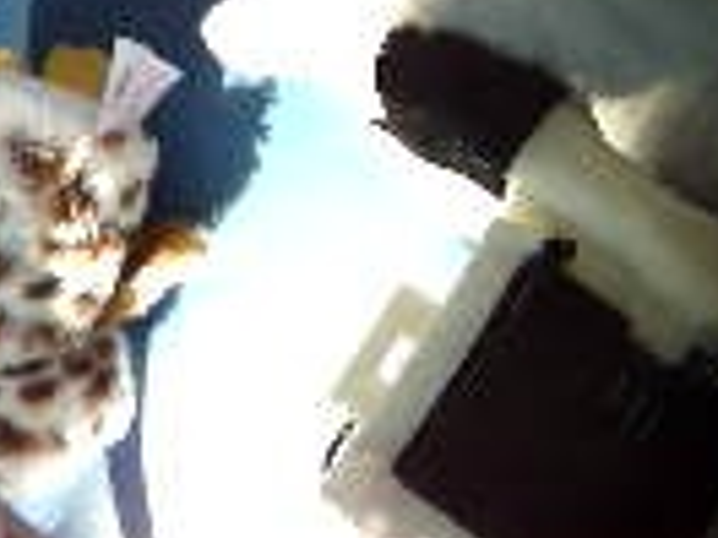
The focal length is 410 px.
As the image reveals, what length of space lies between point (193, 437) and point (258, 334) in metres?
0.071

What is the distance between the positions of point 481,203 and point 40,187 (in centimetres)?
10.1

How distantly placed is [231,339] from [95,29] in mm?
119

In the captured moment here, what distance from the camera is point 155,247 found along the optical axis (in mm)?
113

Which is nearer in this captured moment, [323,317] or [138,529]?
[323,317]

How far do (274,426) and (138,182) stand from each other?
3.99 inches

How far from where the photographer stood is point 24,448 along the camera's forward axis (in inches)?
3.74

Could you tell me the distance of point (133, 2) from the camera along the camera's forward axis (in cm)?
10.7

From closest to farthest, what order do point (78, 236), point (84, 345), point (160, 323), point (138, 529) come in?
point (78, 236)
point (84, 345)
point (160, 323)
point (138, 529)

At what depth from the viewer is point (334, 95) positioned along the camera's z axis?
0.107 meters

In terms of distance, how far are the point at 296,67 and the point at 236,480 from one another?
6.54 inches

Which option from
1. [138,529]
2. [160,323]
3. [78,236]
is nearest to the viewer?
[78,236]

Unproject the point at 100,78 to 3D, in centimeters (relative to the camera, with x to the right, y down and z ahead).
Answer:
(-7.7, -6.4, 10.9)

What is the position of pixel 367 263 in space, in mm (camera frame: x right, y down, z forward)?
(2, -2, 120)

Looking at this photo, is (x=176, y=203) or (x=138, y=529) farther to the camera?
(x=138, y=529)

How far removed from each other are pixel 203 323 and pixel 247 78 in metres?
0.083

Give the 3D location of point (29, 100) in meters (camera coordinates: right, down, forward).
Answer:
(-0.056, -0.033, 0.057)

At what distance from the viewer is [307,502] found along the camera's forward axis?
159 mm

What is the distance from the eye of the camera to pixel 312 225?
0.392ft

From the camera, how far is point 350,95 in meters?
0.106

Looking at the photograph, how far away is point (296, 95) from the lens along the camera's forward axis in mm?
109

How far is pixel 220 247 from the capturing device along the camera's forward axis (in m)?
0.128
